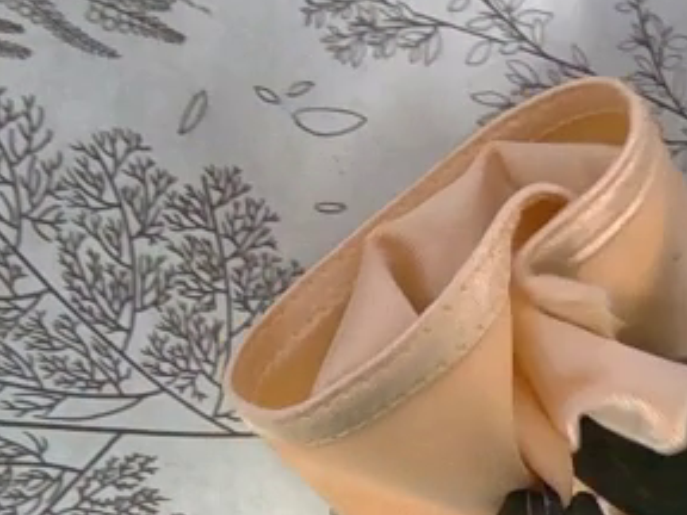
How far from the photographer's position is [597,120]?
15.5 centimetres

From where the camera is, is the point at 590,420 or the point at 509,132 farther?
the point at 509,132

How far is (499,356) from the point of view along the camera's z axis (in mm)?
132

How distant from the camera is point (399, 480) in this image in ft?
0.46

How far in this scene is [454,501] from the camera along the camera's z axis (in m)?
0.14

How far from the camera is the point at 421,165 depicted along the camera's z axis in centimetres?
17.8

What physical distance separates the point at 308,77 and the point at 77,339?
56mm

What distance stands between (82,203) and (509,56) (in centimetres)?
7.3

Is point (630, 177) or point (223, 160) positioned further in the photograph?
point (223, 160)

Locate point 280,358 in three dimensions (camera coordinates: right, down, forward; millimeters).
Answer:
(-9, 15, 158)

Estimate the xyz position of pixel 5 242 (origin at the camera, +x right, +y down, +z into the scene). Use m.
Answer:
(-0.050, -0.002, 0.174)

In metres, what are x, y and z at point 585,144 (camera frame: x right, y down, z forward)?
(0.036, -0.017, 0.153)

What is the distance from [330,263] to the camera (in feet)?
0.52

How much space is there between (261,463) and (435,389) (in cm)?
6.0

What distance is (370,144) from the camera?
17.7 cm

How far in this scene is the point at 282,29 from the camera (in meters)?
0.17

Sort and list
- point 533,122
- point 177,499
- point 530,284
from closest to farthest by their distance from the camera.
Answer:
1. point 530,284
2. point 533,122
3. point 177,499

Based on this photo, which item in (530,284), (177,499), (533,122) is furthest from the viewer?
(177,499)

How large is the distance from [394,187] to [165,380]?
5.0cm

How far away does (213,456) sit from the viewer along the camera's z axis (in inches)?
7.16

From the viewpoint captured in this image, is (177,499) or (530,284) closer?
(530,284)

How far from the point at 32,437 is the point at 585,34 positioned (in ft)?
0.37

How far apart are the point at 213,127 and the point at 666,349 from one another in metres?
0.08
